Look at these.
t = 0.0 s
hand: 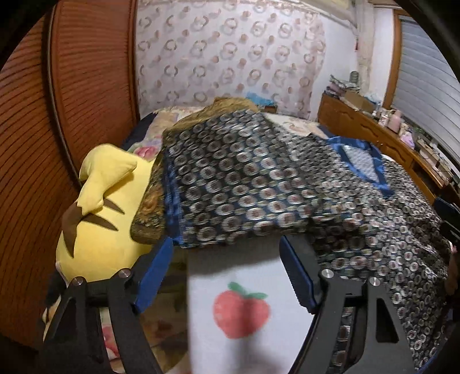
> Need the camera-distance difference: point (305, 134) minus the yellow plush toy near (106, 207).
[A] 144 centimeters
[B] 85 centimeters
B
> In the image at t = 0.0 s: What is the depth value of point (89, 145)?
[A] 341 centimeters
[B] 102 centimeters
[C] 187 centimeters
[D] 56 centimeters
D
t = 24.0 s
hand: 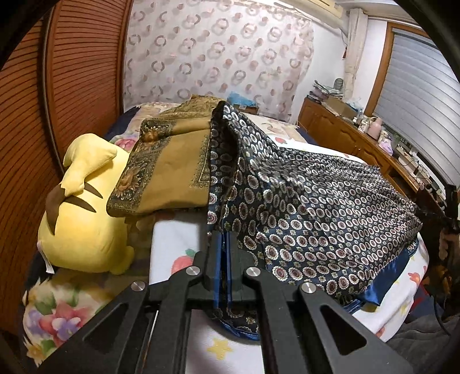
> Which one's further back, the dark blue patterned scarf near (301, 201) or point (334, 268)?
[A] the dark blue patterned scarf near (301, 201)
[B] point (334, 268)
A
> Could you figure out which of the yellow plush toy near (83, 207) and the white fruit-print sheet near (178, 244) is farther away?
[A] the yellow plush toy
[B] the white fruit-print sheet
A
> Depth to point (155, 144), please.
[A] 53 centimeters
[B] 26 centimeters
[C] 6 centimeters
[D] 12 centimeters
B
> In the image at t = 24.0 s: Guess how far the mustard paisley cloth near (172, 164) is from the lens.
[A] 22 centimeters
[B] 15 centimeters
A
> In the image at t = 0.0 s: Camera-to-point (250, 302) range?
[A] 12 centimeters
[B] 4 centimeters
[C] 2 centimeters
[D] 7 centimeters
A
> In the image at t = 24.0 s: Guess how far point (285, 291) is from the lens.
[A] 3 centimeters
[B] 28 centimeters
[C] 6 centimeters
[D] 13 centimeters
C
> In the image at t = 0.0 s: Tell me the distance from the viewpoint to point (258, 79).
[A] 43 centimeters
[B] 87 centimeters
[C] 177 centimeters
C
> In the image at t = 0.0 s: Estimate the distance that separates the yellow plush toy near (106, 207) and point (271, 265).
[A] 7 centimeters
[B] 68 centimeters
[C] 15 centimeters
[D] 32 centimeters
D
